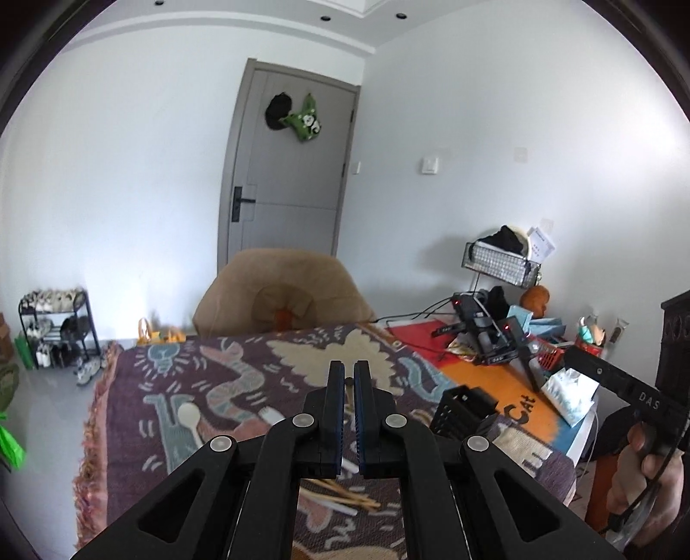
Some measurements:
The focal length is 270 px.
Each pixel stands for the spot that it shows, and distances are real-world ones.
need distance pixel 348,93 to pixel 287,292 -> 1654 mm
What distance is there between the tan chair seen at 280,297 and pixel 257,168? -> 1109 mm
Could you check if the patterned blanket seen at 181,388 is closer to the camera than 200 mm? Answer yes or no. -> No
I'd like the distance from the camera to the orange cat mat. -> 563 mm
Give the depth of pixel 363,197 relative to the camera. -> 1626 mm
